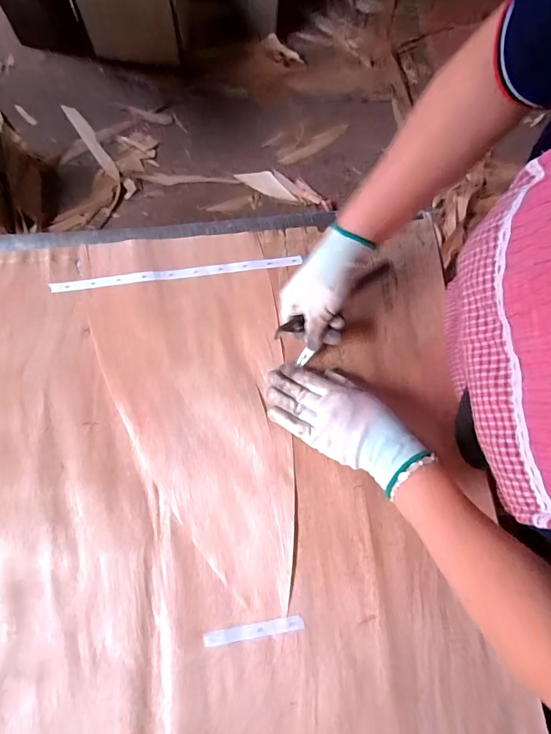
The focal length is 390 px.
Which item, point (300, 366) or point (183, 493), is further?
point (300, 366)

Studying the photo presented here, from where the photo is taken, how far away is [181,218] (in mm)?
1559

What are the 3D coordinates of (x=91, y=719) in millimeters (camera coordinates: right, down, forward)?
(-177, 339, 374)

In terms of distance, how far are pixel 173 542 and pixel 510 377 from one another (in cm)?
36.3

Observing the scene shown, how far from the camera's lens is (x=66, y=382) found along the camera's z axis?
47.0cm

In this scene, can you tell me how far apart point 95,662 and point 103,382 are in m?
0.290

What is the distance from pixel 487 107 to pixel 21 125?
1.955 m

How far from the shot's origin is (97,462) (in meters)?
0.443

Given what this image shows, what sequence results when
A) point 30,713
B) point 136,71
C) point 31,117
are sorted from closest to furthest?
point 30,713, point 31,117, point 136,71

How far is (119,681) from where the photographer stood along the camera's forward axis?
1.253 feet

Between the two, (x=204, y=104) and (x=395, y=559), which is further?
(x=204, y=104)

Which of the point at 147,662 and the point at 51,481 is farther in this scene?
the point at 51,481

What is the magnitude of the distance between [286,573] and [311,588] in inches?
1.27

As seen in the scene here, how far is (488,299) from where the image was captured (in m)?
0.279

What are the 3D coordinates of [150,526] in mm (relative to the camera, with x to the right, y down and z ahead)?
(-137, 174, 425)

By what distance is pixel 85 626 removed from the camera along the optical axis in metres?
0.399

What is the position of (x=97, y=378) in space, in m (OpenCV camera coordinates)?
(-0.216, 0.014, 0.472)

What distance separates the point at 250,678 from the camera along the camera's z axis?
1.286ft

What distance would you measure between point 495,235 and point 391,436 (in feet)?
0.715

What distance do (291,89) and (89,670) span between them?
2.047 m

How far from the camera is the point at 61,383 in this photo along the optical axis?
47.0 centimetres

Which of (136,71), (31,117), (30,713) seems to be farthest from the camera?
(136,71)

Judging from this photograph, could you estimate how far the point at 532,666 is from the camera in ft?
0.889
